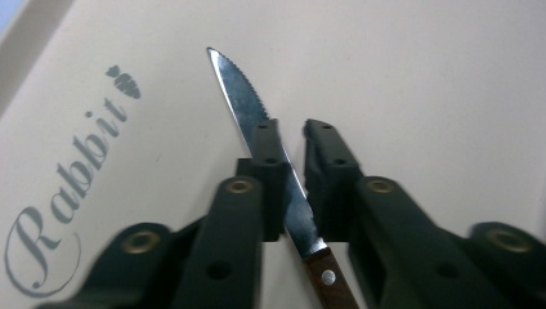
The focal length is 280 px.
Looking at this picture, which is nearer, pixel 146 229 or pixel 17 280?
pixel 146 229

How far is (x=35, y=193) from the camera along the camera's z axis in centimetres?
12.0

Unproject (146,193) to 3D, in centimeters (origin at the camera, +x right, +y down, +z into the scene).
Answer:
(-5.6, 1.7, 12.4)

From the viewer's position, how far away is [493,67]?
0.152m

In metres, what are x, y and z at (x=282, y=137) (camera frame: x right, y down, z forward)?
(0.005, -0.008, 0.134)

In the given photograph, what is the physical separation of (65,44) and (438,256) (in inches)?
6.61

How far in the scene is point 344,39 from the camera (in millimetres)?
146

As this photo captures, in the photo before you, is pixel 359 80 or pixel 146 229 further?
pixel 359 80

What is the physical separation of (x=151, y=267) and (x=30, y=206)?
0.105 meters

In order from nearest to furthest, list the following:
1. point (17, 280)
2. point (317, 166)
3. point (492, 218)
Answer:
1. point (317, 166)
2. point (17, 280)
3. point (492, 218)

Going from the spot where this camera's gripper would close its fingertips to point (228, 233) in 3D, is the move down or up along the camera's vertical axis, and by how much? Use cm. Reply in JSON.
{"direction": "down", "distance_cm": 2.1}

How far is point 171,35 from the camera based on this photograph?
0.138 metres

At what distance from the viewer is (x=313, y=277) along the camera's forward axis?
0.111 metres

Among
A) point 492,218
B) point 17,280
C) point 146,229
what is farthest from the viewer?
point 492,218

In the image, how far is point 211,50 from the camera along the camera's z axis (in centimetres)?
13.8

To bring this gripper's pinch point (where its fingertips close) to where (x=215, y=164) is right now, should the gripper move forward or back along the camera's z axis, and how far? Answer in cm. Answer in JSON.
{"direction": "forward", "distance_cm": 2.1}

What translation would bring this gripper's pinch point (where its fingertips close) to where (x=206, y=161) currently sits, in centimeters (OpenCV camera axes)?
(-3.5, 0.8, 2.1)

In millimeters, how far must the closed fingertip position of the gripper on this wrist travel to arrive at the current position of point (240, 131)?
33

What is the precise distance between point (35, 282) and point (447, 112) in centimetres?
20.4

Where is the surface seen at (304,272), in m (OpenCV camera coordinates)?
(0.013, 0.051, 0.120)

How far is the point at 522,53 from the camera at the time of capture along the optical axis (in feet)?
0.508

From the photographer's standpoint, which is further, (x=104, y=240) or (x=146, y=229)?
(x=104, y=240)

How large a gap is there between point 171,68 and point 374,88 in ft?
0.332

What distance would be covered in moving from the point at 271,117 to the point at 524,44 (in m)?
0.150

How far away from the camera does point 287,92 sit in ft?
0.454

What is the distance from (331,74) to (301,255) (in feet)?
0.292

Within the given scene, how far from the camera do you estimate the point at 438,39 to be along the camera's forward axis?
15.2cm
